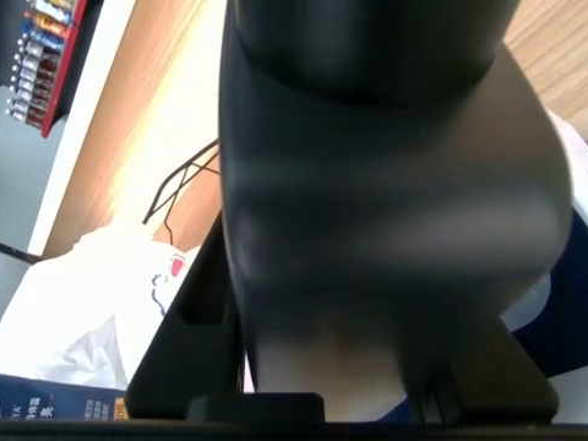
Work out how far the spot at (112, 66) is from the bottle located at (390, 210). Approximately 31.8cm
Distance of the spot at (10, 353) from the lens? Approximately 28.1cm
how far away is the spot at (113, 67) from the spot at (98, 44) Approximately 2.1cm
How far away from the viewer does the spot at (463, 358) sit? Approximately 7.5cm
In the actual world, the spot at (463, 358) is how far from the spot at (123, 347)? Approximately 29.3cm
Tell which is farther away: the spot at (506, 358) or the bottle located at (390, 210). The spot at (506, 358)
Estimate how far from the lens the spot at (123, 347) is. Approximately 30.7cm
Camera distance of the spot at (113, 67)? Approximately 30.3cm
